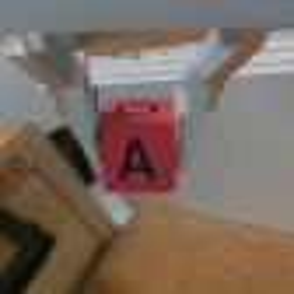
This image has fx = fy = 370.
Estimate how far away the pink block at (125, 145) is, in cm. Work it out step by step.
Actual size ~ 3.6 cm
Endpoints: (99, 145), (173, 145)
Size in pixels = 173 - 99 = 74 px
Distance = focal length * actual size / size in pixels = 370 * 3.6 / 74 = 18.0 cm
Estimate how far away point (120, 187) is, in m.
0.191
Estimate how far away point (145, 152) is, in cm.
18.2
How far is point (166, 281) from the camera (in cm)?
45.5
